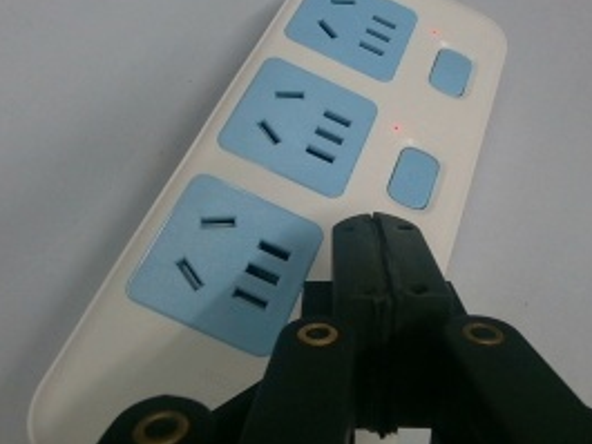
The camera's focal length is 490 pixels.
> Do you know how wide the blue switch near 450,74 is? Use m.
Around 0.011 meters.
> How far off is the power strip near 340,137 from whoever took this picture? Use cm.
Around 12.9 centimeters.
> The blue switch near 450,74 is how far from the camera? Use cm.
Around 14.8 centimeters.
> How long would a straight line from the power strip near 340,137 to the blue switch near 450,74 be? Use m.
Around 0.045 meters.
